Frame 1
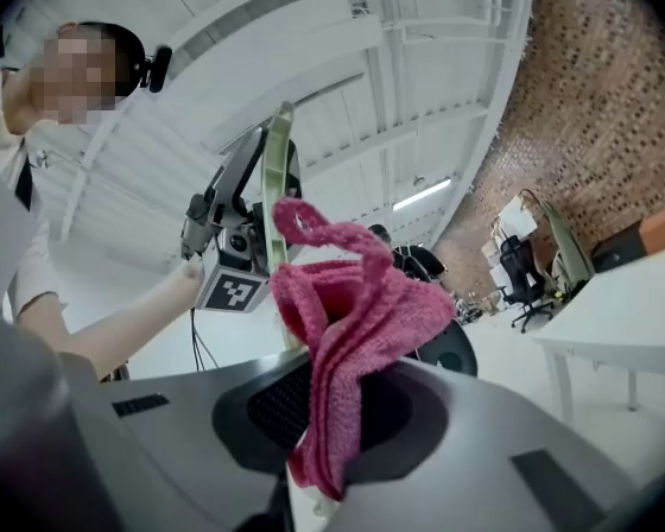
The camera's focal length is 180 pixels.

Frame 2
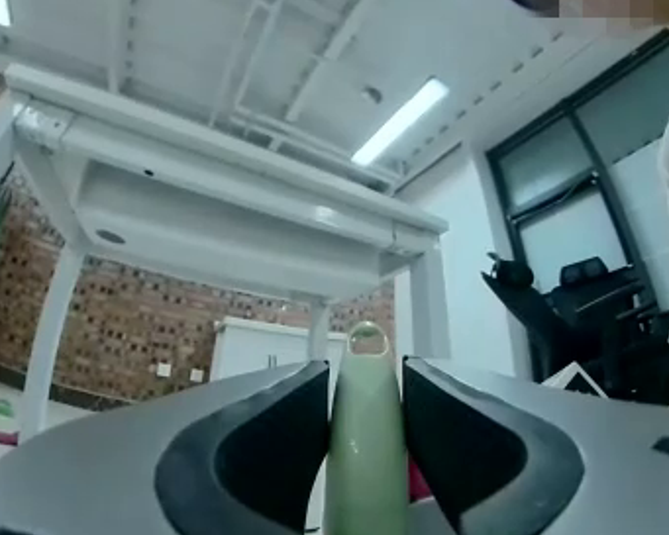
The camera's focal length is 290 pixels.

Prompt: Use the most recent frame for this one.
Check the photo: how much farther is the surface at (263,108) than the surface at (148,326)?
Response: Roughly 0.67 meters.

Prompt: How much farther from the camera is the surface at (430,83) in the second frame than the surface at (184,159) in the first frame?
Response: 0.60 meters.

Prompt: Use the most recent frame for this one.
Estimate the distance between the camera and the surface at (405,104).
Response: Roughly 2.15 meters.

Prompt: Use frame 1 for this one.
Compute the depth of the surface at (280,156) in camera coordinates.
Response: Roughly 0.15 meters.

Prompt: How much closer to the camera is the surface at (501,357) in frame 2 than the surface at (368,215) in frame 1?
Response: 1.49 meters.

